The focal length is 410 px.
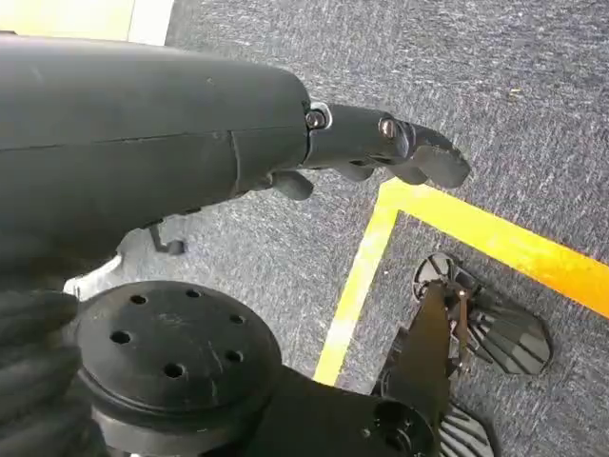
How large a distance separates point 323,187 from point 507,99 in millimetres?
477

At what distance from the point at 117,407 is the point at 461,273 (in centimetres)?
62.3

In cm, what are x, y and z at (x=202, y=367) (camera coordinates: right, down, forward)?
(-5.5, 7.6, 23.0)

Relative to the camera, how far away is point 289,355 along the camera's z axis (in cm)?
108.5

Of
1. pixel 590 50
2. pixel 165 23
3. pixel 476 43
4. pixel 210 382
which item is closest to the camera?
pixel 210 382

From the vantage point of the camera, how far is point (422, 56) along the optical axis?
817 mm

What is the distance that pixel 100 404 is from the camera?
0.658 ft

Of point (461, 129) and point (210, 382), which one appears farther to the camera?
point (461, 129)

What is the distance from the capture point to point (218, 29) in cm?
146.3

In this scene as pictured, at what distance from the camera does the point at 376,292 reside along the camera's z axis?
0.882 m

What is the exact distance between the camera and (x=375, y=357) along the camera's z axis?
2.867 feet

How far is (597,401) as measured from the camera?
551 mm

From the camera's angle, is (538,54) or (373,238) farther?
(373,238)

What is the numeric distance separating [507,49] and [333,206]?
0.492 meters

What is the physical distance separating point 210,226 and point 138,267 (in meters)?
0.627

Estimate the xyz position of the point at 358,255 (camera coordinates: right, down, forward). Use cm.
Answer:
(12.3, 6.1, 92.5)

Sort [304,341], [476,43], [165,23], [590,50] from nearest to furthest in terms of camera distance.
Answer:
[590,50], [476,43], [304,341], [165,23]

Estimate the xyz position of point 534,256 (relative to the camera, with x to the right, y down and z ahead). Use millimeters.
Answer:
(368, 45, 629)

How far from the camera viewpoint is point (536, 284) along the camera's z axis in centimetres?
62.4

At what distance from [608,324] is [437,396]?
34.2 cm

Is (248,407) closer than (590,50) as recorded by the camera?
Yes

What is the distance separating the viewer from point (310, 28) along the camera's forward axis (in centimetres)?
108.7

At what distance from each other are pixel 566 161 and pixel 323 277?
0.586 m
